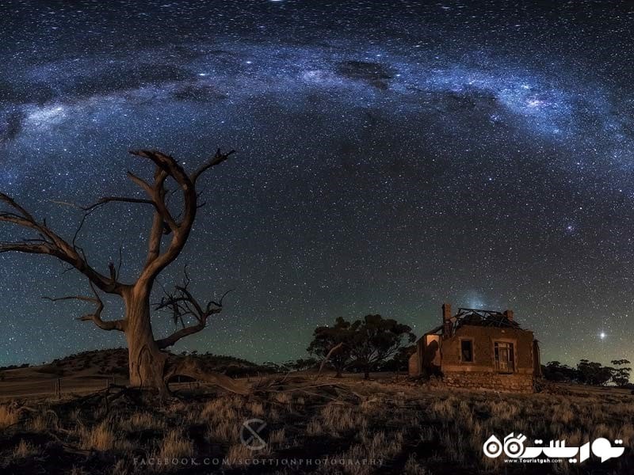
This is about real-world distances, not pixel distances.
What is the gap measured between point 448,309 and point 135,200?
23.6m

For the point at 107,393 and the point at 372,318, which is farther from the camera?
the point at 372,318

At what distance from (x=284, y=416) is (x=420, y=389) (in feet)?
49.2

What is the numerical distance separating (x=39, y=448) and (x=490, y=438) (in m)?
6.51

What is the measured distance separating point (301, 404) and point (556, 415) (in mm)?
6434

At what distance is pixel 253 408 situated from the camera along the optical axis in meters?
11.6

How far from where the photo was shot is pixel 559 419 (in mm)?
12586

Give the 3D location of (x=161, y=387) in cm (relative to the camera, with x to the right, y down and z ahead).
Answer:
(-382, 368, 1340)

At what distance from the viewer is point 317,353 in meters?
49.2

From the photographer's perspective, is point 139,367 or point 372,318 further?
point 372,318

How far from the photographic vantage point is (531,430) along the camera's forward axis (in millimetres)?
10266

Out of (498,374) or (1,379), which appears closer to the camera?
(498,374)

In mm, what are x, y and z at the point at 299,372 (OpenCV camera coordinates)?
(-1237, 9377, 37906)

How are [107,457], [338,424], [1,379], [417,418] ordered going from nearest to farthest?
[107,457] → [338,424] → [417,418] → [1,379]

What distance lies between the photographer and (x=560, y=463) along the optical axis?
714 centimetres

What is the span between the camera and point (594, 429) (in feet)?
34.1

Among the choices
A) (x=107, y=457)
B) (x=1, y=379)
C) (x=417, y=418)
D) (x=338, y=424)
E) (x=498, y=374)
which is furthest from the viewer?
(x=1, y=379)

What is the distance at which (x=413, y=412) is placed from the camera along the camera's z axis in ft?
41.1

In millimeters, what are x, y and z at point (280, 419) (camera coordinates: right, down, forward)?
(-696, 3512, 10547)

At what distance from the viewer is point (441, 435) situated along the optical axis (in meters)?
8.77

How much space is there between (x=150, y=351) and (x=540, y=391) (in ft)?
82.5

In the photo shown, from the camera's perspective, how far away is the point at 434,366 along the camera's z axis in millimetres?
32406

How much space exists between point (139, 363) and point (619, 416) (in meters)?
12.9
